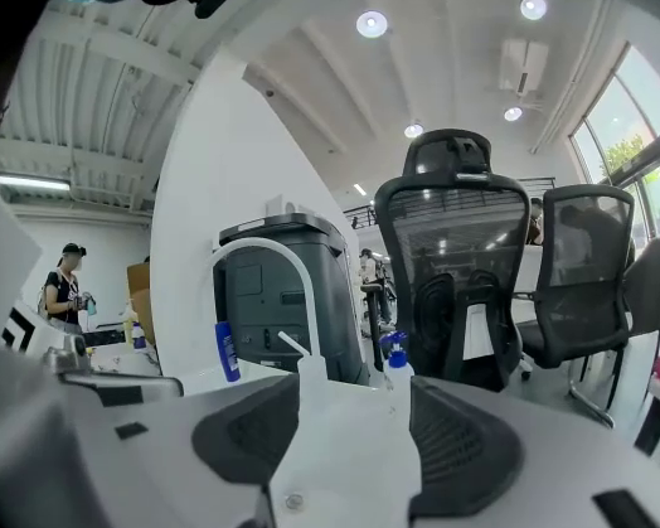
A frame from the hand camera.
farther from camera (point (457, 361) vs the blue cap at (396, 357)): Point (457, 361).
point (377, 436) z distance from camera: 0.2 metres.
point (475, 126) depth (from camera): 3.7 metres.
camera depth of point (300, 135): 4.8 metres.
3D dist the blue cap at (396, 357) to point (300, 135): 5.9 metres.
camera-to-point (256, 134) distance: 2.0 metres.
